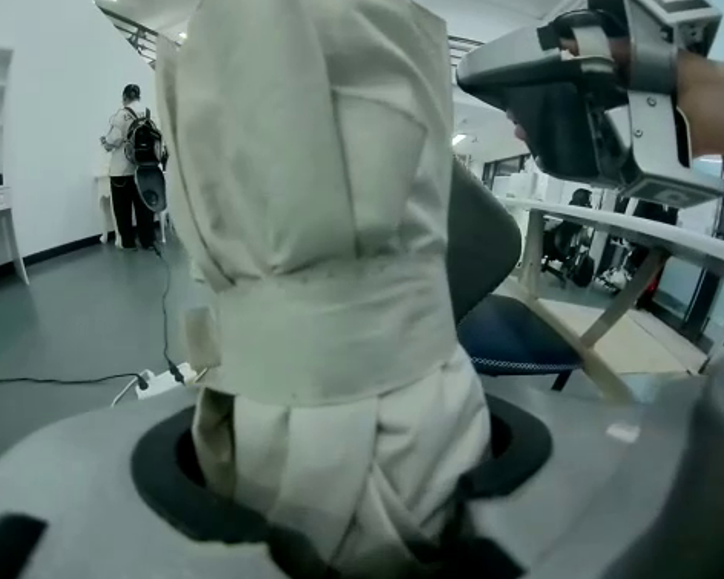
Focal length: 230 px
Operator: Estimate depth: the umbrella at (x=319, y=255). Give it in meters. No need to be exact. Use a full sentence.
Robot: The umbrella at (x=319, y=255) appears at a camera distance of 0.06 m.
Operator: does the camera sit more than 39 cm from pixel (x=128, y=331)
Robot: yes
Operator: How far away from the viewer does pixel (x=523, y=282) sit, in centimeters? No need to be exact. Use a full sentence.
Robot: From the viewpoint of this photo, pixel (x=523, y=282) is 81 cm away.
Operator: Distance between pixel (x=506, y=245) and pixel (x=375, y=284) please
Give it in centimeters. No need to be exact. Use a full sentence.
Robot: The distance from pixel (x=506, y=245) to pixel (x=375, y=284) is 34 cm.
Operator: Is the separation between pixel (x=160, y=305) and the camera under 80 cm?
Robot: no
